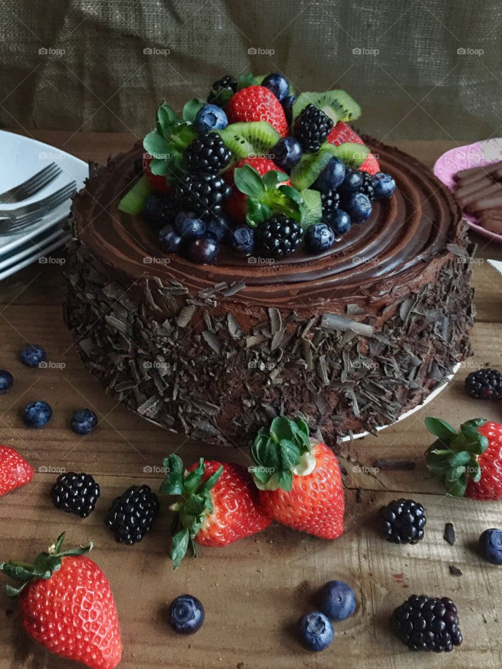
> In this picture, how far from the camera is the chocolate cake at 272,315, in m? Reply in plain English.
The chocolate cake at 272,315 lies at roughly 0.413m from the camera.
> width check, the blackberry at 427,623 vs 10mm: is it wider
yes
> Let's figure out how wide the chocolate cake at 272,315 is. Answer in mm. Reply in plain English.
The physical width of the chocolate cake at 272,315 comes out to 183mm.
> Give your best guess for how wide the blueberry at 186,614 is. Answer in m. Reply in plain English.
Edge to edge, the blueberry at 186,614 spans 0.015m.
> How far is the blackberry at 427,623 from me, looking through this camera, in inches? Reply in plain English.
The range from the camera to the blackberry at 427,623 is 15.6in.
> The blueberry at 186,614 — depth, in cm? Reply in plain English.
The depth of the blueberry at 186,614 is 40.1cm.
